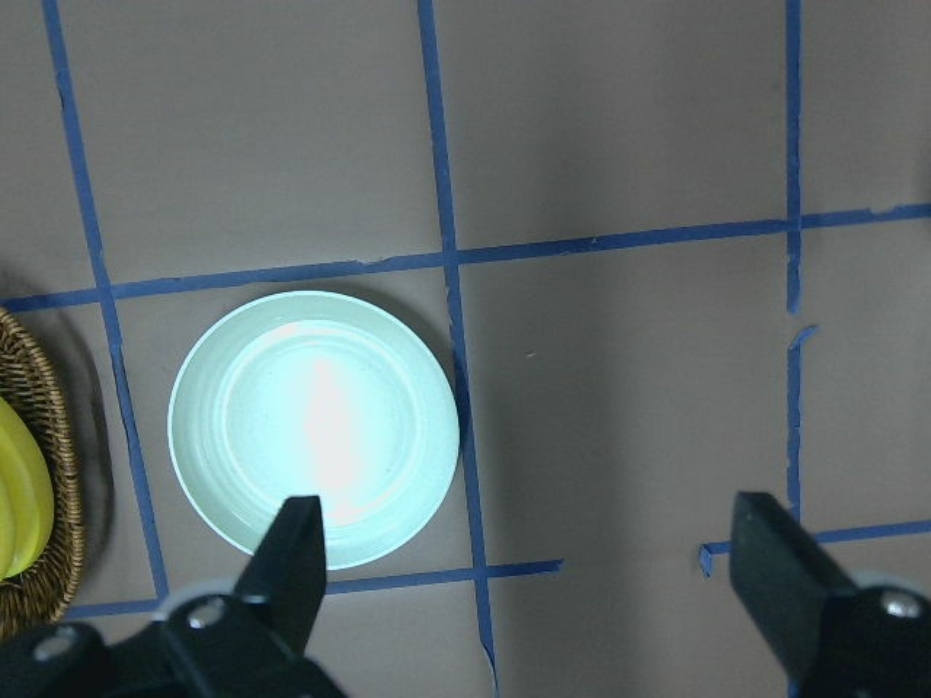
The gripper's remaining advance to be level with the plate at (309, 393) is 30.7 cm.
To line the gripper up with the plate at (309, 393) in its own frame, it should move 13.6 cm left and 5.9 cm down.
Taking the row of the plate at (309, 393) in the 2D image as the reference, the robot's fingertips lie below it.
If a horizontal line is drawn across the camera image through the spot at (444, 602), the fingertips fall above it.
